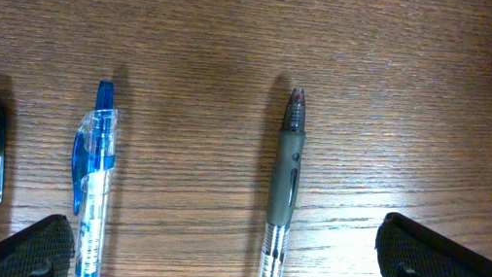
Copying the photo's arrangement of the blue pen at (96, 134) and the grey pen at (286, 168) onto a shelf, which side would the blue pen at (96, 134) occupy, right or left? left
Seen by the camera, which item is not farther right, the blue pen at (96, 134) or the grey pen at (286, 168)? the blue pen
